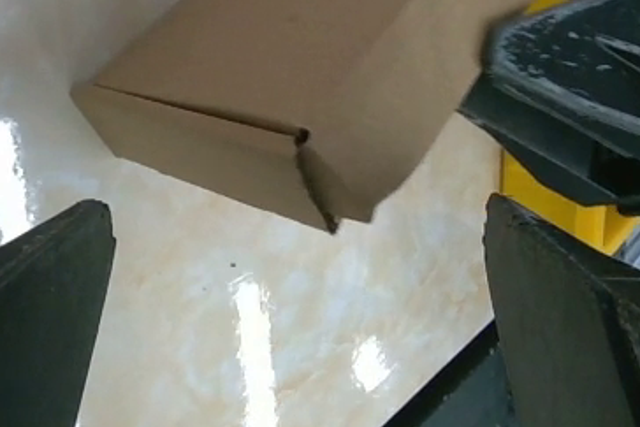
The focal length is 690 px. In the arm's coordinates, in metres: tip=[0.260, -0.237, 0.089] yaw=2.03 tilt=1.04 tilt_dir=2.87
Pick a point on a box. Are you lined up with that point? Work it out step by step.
Box: pixel (299, 83)
Spot straight below the gripper: (293, 215)
Error right in the image: about 0.006 m
Error up in the image: about 0.028 m
Image right, in the arm's axes = (cos(yaw), sin(yaw)) = (cos(2.03), sin(2.03)) = (-0.443, 0.896)
Image up, in the arm's axes = (-sin(yaw), cos(yaw)) = (-0.896, -0.443)
Move = error right * image right + error up * image up = 0.006 * (-0.443, 0.896) + 0.028 * (-0.896, -0.443) = (-0.028, -0.007) m
Target = tip + move = (0.260, -0.237) + (-0.028, -0.007) = (0.232, -0.244) m
Distance to move = sqrt((-0.028)^2 + (-0.007)^2) = 0.029 m
Lined up (within 0.02 m)? 0.029 >= 0.02, so no
